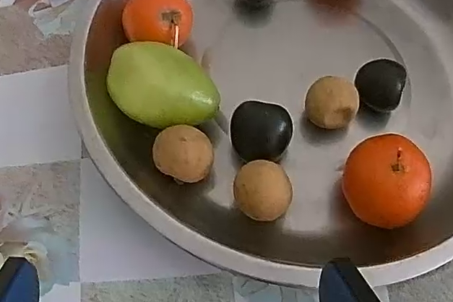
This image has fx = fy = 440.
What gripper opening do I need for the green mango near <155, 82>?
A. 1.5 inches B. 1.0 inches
A
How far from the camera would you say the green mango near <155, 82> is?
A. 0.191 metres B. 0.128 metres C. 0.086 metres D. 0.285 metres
A
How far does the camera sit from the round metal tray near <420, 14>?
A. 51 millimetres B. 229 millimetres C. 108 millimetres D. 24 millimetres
B
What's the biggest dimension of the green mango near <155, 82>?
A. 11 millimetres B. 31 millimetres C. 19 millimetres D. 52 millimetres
D
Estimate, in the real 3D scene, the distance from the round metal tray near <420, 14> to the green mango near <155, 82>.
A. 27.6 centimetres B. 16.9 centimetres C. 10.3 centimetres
B
